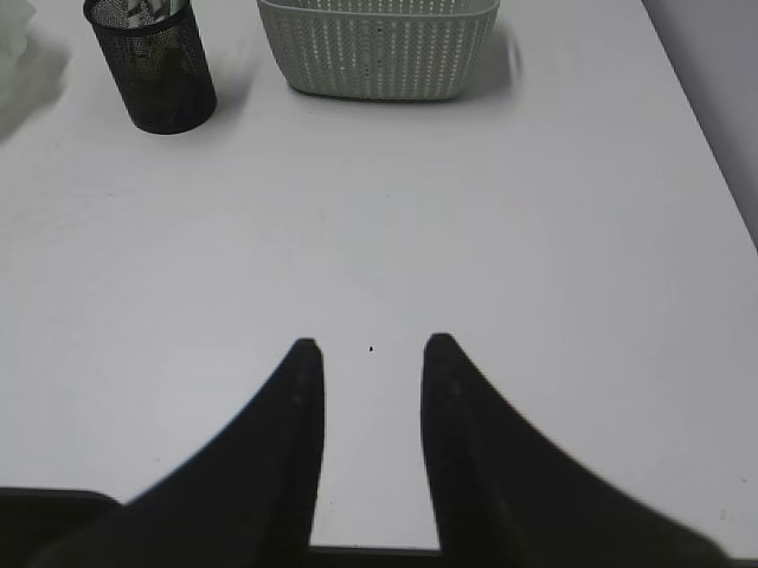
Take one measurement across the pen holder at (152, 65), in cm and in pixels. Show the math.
Physical size ~ 7.2 cm
Edges: (112, 72), (202, 47)
Size in pixels = sqrt((202 - 112)**2 + (72 - 47)**2) = 93 px
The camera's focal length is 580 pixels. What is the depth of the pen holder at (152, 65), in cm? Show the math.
Distance = focal length * physical size / size in pixels = 580 * 7.2 / 93 = 44.9 cm
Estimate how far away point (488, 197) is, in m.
0.451
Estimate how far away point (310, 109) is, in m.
0.514
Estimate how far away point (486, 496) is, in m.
0.069
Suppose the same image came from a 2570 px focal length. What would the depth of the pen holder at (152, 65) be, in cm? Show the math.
Distance = focal length * physical size / size in pixels = 2570 * 7.2 / 93 = 199.0 cm
